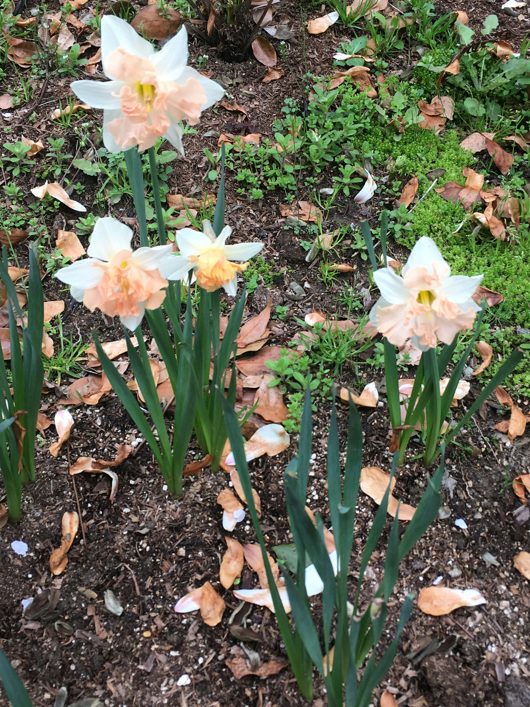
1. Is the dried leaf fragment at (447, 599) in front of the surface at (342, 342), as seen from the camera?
yes
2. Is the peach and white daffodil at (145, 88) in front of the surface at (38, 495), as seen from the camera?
yes
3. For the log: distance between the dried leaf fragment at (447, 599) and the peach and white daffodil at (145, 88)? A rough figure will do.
49 centimetres
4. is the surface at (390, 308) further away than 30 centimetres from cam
yes
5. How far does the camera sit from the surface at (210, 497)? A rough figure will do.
79 centimetres
